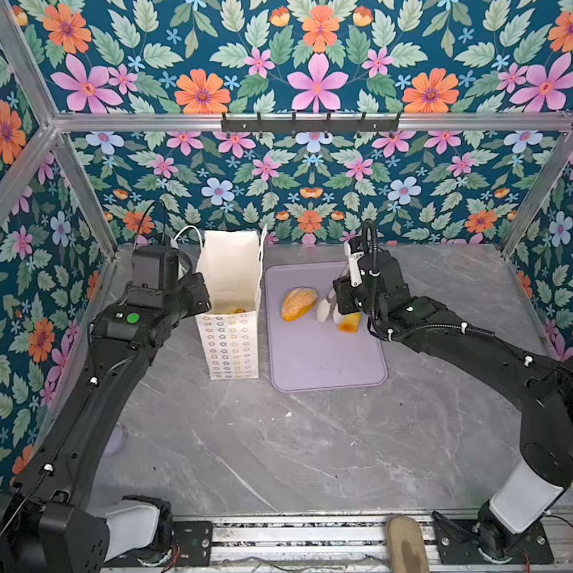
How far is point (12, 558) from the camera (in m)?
0.42
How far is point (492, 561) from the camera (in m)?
0.73
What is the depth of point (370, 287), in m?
0.69
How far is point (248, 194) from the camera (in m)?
1.14
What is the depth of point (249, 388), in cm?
95.9
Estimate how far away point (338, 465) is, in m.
0.85
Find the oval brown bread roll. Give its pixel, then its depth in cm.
(297, 302), 104.1 cm
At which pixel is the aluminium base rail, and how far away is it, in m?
(301, 561), 0.743 m
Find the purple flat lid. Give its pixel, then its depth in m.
(118, 440), 0.860 m
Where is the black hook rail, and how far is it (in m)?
(259, 125), 0.937 m
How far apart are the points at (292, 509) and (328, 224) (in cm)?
74.3
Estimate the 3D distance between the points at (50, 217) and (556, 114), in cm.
119.8
